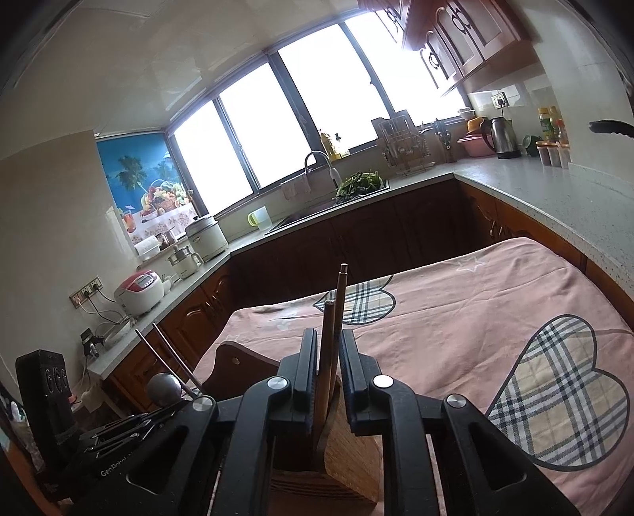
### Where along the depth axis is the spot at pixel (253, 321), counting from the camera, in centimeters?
60.8 centimeters

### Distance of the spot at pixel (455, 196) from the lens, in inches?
41.6 inches

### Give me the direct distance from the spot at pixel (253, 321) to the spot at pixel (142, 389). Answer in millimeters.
736 millimeters

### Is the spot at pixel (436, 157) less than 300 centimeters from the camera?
Yes

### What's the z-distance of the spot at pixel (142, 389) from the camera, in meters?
0.762 meters

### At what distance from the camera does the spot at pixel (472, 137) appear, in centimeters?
111.3 centimeters

